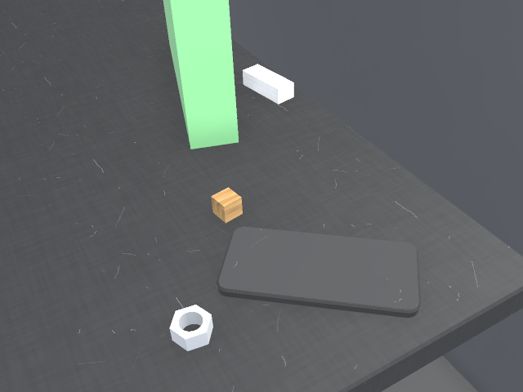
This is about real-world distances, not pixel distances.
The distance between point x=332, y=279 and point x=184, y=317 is 11 cm.
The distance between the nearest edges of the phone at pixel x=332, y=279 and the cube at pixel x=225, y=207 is 2 cm.
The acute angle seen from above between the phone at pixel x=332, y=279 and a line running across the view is 10 degrees.
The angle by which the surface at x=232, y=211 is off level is 90 degrees.
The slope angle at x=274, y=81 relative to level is 1 degree.
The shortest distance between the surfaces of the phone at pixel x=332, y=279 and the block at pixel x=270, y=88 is 21 cm.
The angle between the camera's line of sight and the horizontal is 39 degrees.
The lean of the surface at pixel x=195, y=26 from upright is 0 degrees.
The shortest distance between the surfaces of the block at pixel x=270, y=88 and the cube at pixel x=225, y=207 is 18 cm.
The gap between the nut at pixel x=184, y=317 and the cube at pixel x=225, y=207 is 10 cm.
